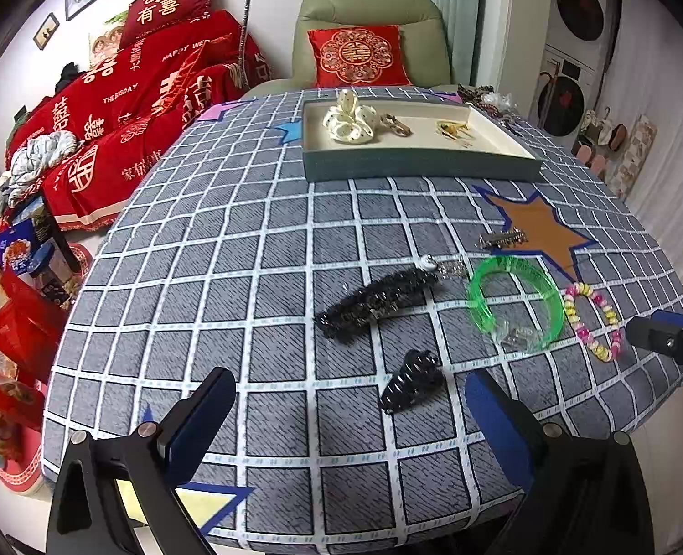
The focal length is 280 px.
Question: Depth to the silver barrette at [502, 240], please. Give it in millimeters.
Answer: 210

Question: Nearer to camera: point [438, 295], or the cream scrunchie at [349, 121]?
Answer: point [438, 295]

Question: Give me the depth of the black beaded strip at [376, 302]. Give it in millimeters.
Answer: 170

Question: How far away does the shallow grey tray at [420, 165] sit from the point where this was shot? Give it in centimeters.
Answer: 26.5

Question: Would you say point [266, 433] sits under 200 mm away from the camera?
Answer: Yep

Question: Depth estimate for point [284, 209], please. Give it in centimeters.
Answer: 24.4

